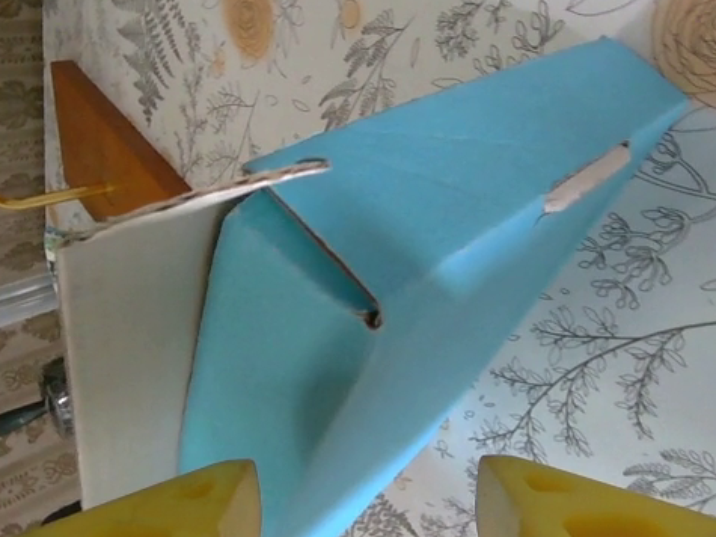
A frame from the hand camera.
Which of the paper box at pixel [373, 279] and the brown wooden board at pixel [104, 150] is closer to the fingertips? Answer in JSON. Answer: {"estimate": "paper box"}
